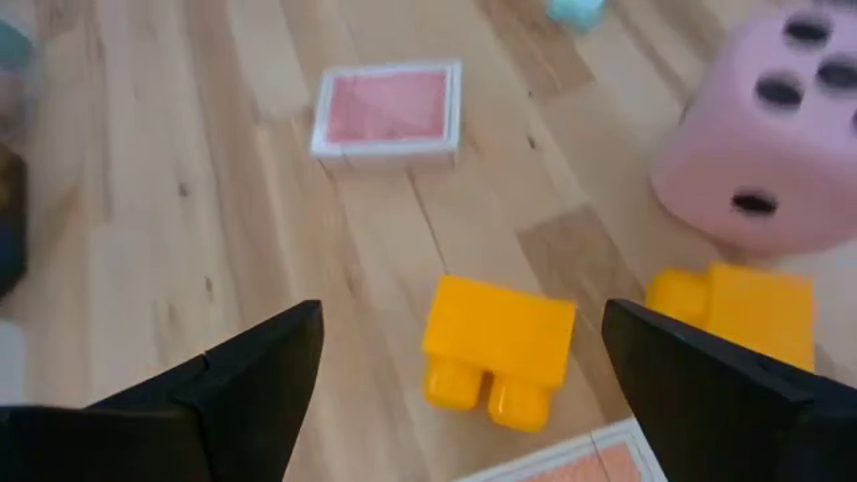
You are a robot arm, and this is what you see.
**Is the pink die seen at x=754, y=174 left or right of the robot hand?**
Right

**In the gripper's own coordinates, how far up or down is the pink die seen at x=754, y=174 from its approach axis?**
23 millimeters up

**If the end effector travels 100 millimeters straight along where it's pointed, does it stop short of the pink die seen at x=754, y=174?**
No

